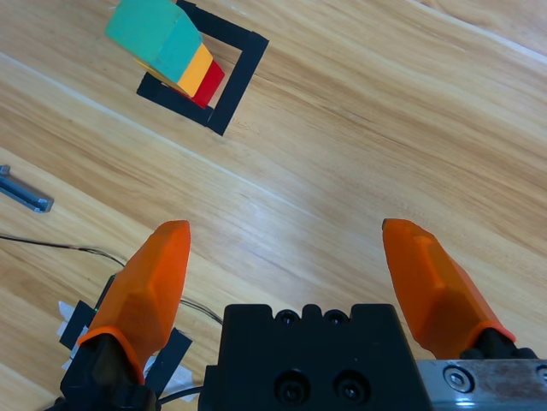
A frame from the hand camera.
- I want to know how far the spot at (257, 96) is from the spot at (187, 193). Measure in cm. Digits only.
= 11.9
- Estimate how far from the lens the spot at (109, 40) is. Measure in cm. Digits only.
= 34.1
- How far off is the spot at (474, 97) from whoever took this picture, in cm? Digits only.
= 30.3
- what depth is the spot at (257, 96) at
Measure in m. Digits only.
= 0.327
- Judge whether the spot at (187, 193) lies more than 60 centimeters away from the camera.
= nope
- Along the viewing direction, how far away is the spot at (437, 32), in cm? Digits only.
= 30.3
